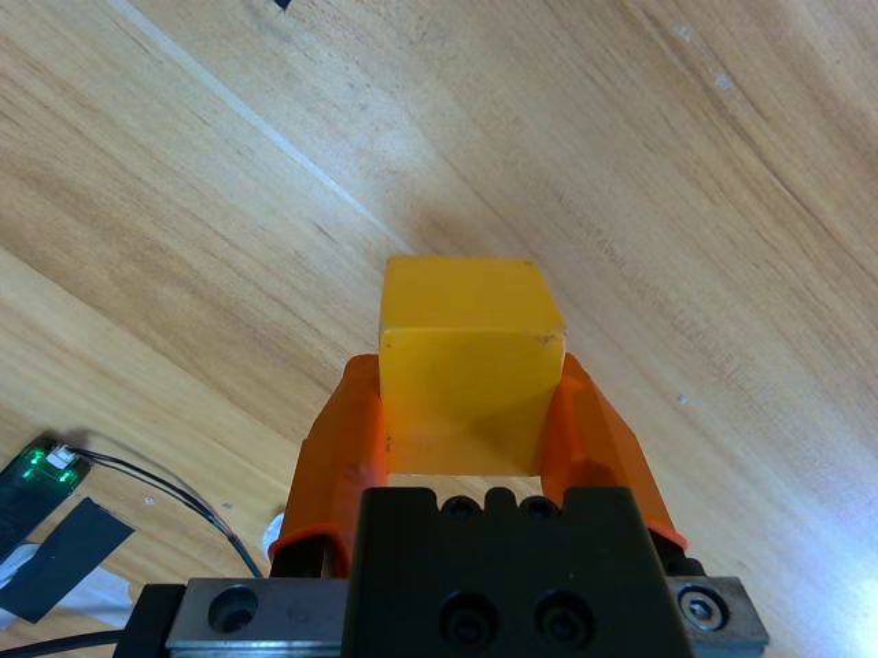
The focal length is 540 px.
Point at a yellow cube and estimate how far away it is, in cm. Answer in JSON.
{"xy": [471, 357], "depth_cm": 11.8}
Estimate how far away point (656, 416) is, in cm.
20.9
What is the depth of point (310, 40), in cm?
15.1
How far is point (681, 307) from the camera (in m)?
0.189
